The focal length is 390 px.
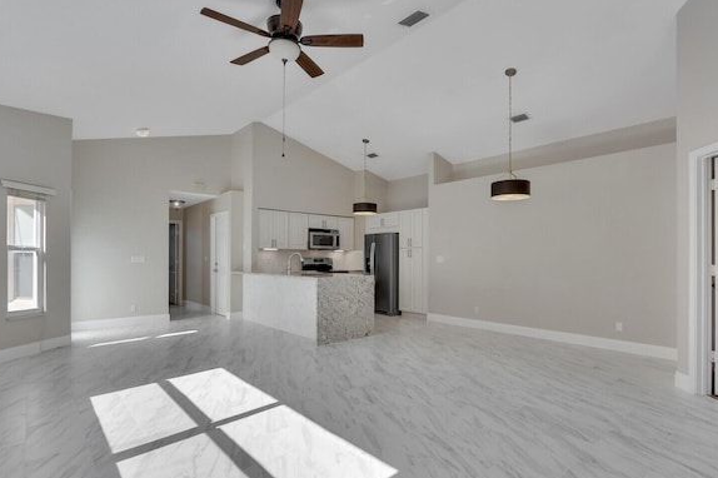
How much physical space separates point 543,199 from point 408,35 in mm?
3141

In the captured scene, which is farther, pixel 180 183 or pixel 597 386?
pixel 180 183

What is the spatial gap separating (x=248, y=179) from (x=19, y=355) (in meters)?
4.18

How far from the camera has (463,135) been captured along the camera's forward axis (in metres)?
6.62

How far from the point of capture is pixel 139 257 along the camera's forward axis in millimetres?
6731

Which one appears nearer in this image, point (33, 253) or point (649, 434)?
point (649, 434)

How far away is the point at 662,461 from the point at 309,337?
4183mm

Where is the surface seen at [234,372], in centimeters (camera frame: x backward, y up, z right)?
(-417, -141, -132)

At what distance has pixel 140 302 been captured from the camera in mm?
6772

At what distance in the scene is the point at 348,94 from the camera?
20.0 ft

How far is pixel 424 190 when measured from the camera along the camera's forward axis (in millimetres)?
8357

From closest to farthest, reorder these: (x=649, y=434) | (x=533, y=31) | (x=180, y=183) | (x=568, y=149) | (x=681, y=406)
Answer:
(x=649, y=434) < (x=681, y=406) < (x=533, y=31) < (x=568, y=149) < (x=180, y=183)

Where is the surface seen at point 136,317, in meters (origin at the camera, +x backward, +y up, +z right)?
(-6.72, -1.33, -3.80)

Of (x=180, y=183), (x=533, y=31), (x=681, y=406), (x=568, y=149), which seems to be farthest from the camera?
(x=180, y=183)

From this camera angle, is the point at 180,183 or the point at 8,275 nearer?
the point at 8,275

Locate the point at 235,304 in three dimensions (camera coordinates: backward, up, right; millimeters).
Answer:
(-7436, -1240, -2334)

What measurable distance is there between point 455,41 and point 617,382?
160 inches

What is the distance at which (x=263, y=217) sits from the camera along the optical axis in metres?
7.50

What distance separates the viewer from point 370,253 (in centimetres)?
846

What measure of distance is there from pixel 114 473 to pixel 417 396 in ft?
7.42

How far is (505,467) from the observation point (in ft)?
7.60

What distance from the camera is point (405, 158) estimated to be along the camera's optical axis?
25.9ft

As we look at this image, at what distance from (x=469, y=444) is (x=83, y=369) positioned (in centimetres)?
403
